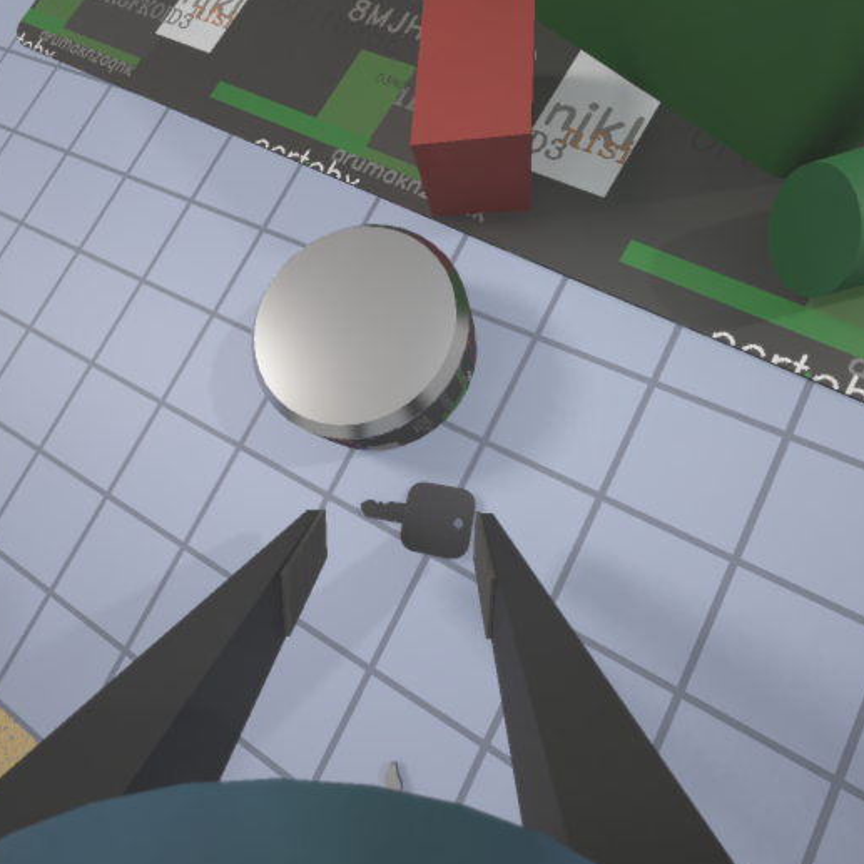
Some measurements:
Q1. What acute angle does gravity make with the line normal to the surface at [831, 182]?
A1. Roughly 90°.

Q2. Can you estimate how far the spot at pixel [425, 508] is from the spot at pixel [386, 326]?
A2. Roughly 7.1 cm.

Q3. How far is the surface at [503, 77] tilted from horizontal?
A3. Roughly 0°.

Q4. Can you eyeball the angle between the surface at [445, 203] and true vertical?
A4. Roughly 0°.

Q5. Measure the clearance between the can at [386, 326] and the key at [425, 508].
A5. Roughly 1.6 cm.

